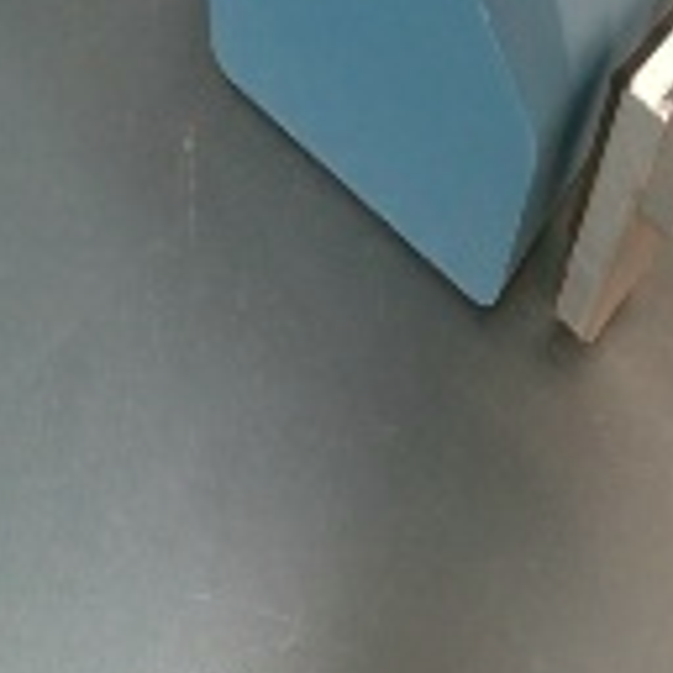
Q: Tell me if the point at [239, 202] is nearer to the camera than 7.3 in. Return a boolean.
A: true
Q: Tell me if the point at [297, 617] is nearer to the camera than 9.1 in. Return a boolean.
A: true
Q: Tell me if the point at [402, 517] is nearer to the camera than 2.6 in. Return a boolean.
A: false
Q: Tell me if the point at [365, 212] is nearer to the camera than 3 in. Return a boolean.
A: false
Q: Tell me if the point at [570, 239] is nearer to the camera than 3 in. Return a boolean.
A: false
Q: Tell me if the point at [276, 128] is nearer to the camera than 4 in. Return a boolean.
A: false
